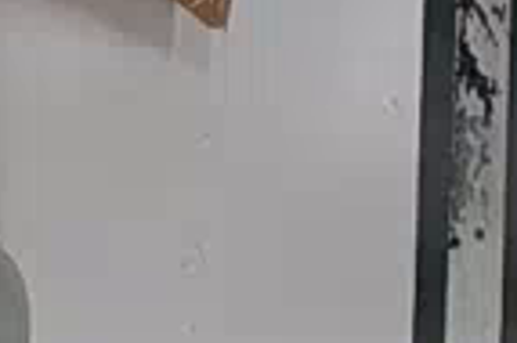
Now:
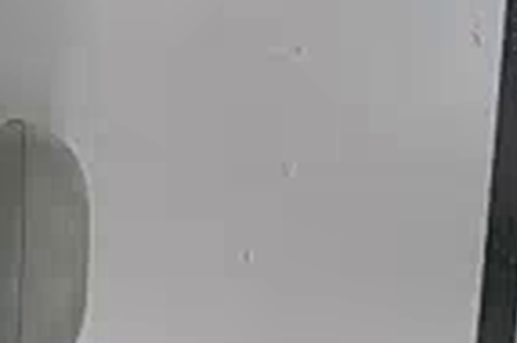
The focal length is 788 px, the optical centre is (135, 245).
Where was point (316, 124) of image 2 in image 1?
[252, 197]
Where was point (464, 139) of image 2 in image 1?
[389, 199]
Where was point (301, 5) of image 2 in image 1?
[234, 86]
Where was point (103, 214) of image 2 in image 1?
[55, 300]
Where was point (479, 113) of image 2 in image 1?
[401, 174]
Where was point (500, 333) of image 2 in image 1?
out of view
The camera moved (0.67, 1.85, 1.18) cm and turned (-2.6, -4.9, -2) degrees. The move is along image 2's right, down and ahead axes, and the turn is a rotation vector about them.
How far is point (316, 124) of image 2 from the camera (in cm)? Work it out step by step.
Match in image 1: (252, 197)
Lens distortion: small
Corrected for the turn = (252, 197) rotated by (2.6, 4.9, 2) degrees = (325, 165)
Parallax in y = 165 - 124 = 41 px
Pixels from centre = 165 - 245 = -80 px
Depth = (focal length × move down - pixels from centre × move ahead) / parallax = (788 × 1.85 - (-80) × 1.18) / 41 = (1457.8 - (-94.4)) / 41 = 1552.2 / 41 = 37.9 cm
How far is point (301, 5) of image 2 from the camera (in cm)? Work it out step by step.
Match in image 1: (234, 86)
Lens distortion: small
Corrected for the turn = (234, 86) rotated by (2.6, 4.9, 2) degrees = (311, 51)
Parallax in y = 51 - 5 = 46 px
Pixels from centre = 51 - 245 = -194 px
Depth = (focal length × move down - pixels from centre × move ahead) / parallax = (788 × 1.85 - (-194) × 1.18) / 46 = (1457.8 - (-228.92)) / 46 = 1686.72 / 46 = 36.7 cm
